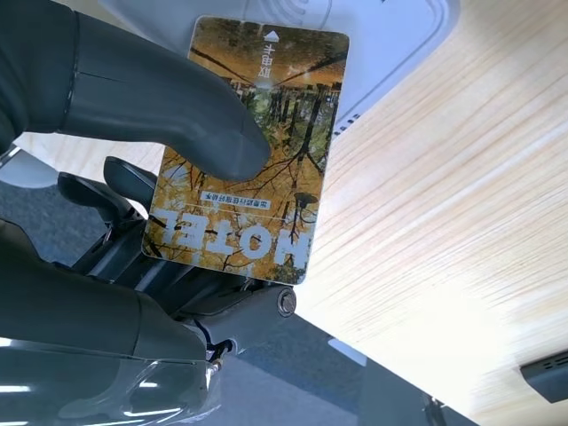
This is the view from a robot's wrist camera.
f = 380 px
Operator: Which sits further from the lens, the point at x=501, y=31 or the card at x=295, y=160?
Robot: The point at x=501, y=31
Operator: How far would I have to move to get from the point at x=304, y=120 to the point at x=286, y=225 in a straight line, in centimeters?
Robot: Approximately 3.5cm
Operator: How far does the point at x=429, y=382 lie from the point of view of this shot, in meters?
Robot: Approximately 0.344m
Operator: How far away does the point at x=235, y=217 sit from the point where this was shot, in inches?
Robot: Approximately 5.0in
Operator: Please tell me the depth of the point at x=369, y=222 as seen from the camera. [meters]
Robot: Approximately 0.231m
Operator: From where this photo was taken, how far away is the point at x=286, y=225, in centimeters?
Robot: Approximately 12.5cm
